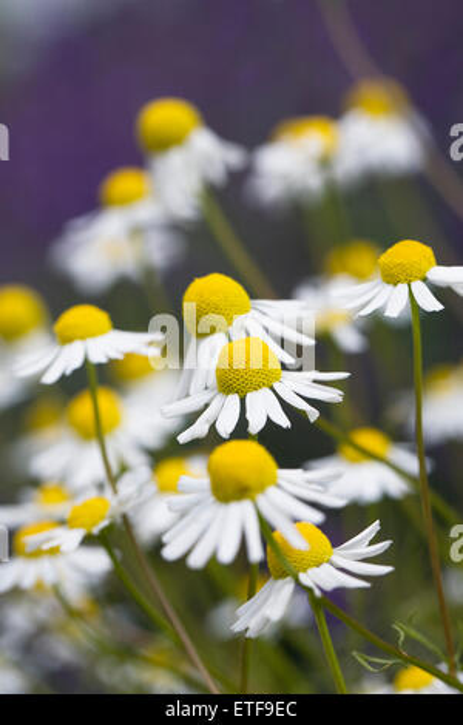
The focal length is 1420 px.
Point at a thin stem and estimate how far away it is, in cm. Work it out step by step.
Pixel: (425, 482)
Edges: (409, 290), (452, 673)
Size in the image = √((452 - 409)² + (673 - 290)²) = 385 px
Real size ≈ 4.9 cm
Depth = focal length · real size / size in the image = 1420 · 4.9 / 385 = 18.1 cm
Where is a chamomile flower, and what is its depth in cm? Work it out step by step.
Pixel: (241, 505)
Edges: (162, 537), (332, 471)
Size in the image = √((332 - 162)² + (537 - 471)²) = 182 px
Real size ≈ 2.1 cm
Depth = focal length · real size / size in the image = 1420 · 2.1 / 182 = 16.4 cm
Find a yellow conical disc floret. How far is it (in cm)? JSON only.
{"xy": [213, 304], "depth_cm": 19.4}
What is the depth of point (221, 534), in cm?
16.3
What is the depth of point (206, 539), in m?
0.164
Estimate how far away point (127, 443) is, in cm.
25.7
